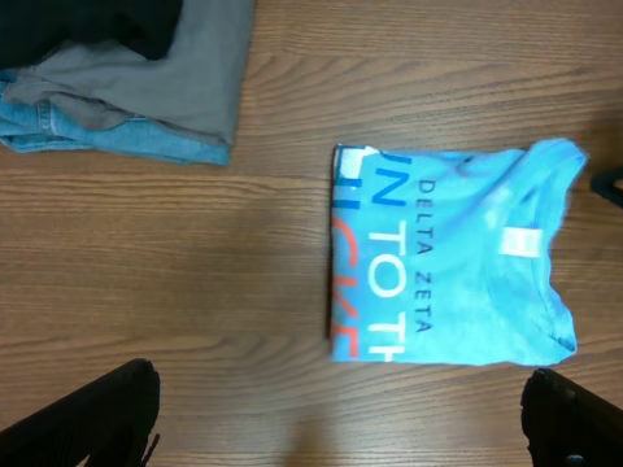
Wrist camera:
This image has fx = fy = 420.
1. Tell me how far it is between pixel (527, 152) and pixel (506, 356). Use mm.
194
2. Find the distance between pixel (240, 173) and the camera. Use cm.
42.9
